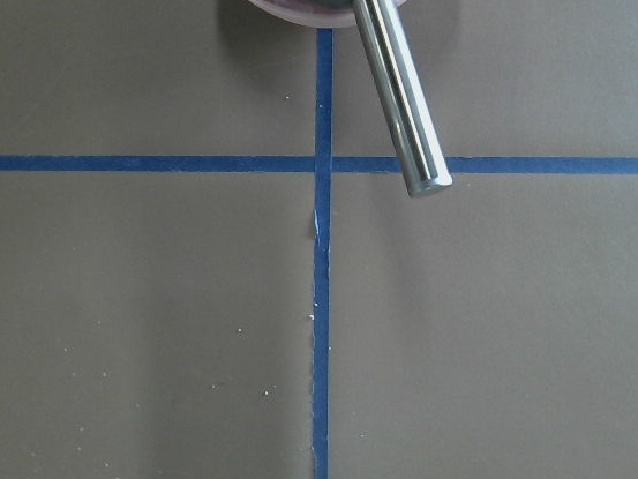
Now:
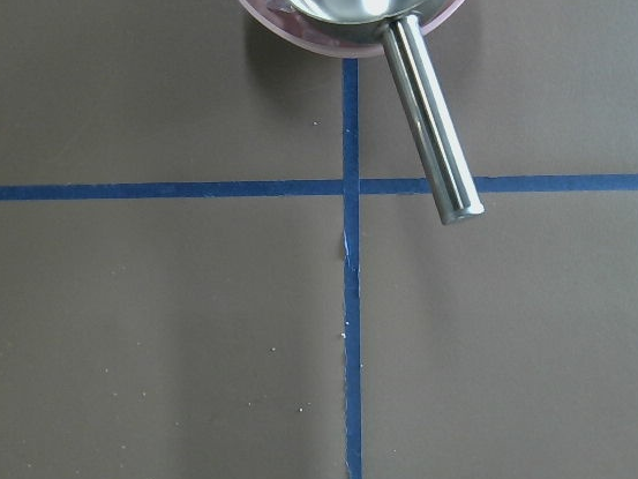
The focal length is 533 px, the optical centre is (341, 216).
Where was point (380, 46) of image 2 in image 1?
[351, 12]
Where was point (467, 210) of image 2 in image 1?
[435, 181]
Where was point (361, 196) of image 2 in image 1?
[333, 174]
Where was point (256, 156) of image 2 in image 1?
[226, 130]
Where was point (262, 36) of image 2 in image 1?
[233, 3]
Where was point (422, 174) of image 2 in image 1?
[393, 150]
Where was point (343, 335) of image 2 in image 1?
[311, 316]
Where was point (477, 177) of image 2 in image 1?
[451, 156]
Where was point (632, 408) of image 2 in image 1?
[603, 395]
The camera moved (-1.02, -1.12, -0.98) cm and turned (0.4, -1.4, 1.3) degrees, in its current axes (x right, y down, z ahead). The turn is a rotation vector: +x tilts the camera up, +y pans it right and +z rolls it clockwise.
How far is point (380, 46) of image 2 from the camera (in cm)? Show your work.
Match in image 1: (351, 12)
Lens distortion: small
With the camera's turn undone = (351, 12) rotated by (-0.4, 1.4, -1.3) degrees = (359, 16)
Shift in y = 16 - 46 = -30 px
Pixels from centre = 16 - 216 = -200 px
Depth = (focal length * move down - pixels from centre * move ahead) / shift = (533 * (-1.12) - (-200) * (-0.98)) / (-30) = (-596.96 - 196) / (-30) = -792.96 / (-30) = 26.4 cm
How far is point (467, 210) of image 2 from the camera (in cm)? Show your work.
Match in image 1: (435, 181)
Lens distortion: small
With the camera's turn undone = (435, 181) rotated by (-0.4, 1.4, -1.3) degrees = (448, 182)
Shift in y = 182 - 210 = -28 px
Pixels from centre = 182 - 216 = -34 px
Depth = (focal length * move down - pixels from centre * move ahead) / shift = (533 * (-1.12) - (-34) * (-0.98)) / (-28) = (-596.96 - 33.32) / (-28) = -630.28 / (-28) = 22.5 cm
